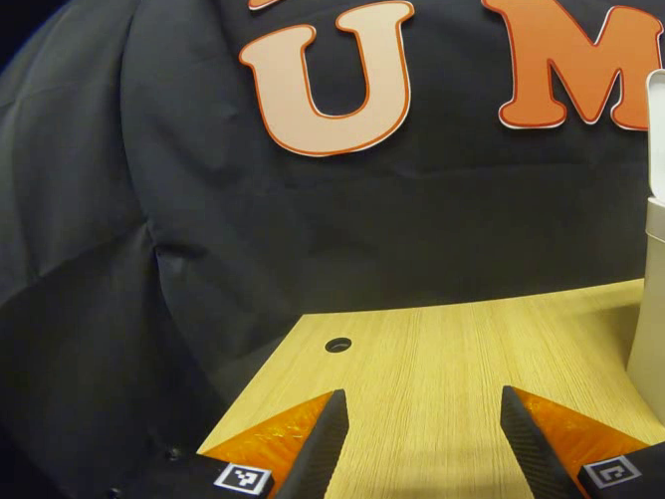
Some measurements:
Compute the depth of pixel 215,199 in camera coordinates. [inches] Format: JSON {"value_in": 23.2}
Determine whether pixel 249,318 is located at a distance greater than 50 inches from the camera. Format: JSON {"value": false}
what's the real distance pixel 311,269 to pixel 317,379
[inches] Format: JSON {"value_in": 8.9}
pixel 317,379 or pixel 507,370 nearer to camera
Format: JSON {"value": "pixel 507,370"}
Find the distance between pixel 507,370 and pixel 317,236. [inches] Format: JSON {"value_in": 15.9}
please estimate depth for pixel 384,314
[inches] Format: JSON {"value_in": 24.6}
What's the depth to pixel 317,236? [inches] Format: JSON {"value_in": 22.3}
